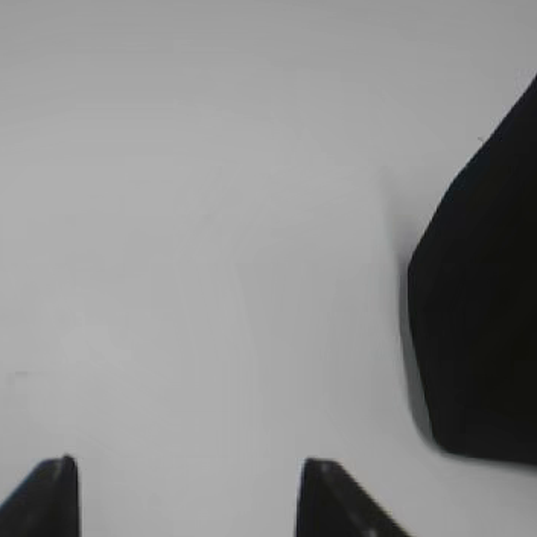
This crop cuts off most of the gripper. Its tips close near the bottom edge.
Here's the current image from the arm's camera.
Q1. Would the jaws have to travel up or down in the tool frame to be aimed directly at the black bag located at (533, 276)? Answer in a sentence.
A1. Move down.

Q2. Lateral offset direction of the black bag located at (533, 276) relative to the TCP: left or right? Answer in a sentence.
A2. I'm going with right.

